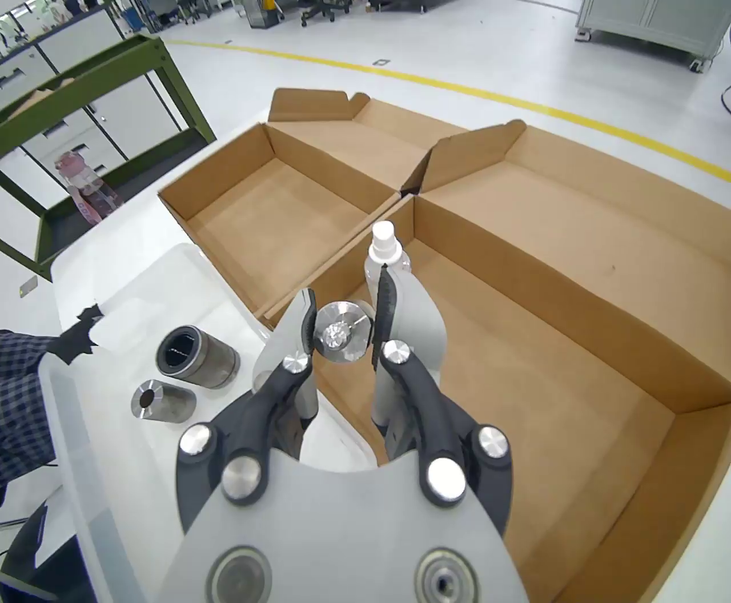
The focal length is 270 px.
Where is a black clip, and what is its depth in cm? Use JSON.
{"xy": [80, 336], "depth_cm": 26.8}
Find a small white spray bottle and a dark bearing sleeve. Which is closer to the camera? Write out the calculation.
Small white spray bottle: pixel (385, 245), depth ≈ 19.9 cm
Dark bearing sleeve: pixel (197, 357), depth ≈ 25.5 cm
Compare the depths: 19.9 < 25.5
Answer: small white spray bottle
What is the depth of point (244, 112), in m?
2.087
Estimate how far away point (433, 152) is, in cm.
28.7
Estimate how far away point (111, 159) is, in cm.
170.5
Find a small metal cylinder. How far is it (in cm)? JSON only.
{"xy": [161, 402], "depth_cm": 26.1}
